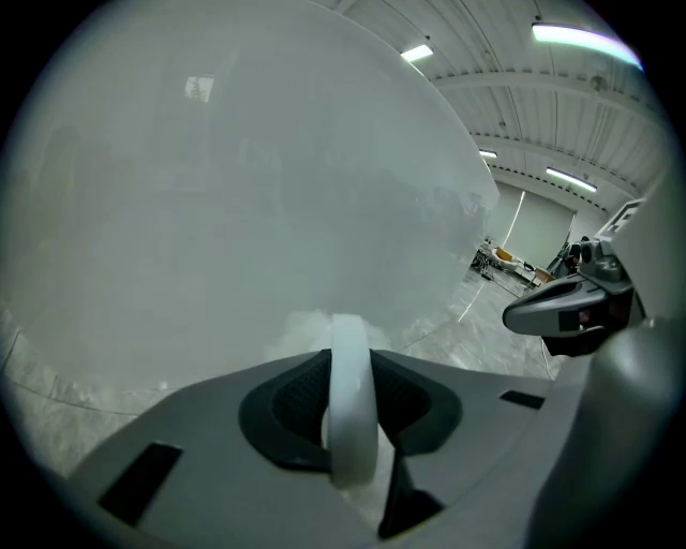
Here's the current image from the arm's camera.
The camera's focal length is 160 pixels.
> How far back from the lens is the spot at pixel [239, 245]?
[A] 23.8 centimetres
[B] 15.3 centimetres
[C] 37.1 centimetres
B
> What depth does the camera see the spot at pixel [409, 134] at?
[A] 10.4 centimetres
[B] 3.6 centimetres
[C] 6.1 centimetres
[D] 17.7 centimetres
D
> what depth is the spot at pixel [383, 239] at
[A] 25.6 centimetres
[B] 16.7 centimetres
A
> Which has the larger depth value, the spot at pixel [199, 345] or the spot at pixel [418, 178]?
[A] the spot at pixel [199, 345]
[B] the spot at pixel [418, 178]
B
> Compute the depth of the spot at pixel [196, 235] in camera coordinates.
[A] 21.0 centimetres
[B] 12.4 centimetres
B
> Where along the depth axis is the spot at pixel [303, 157], counting from the camera?
[A] 14.0 centimetres
[B] 22.6 centimetres
A
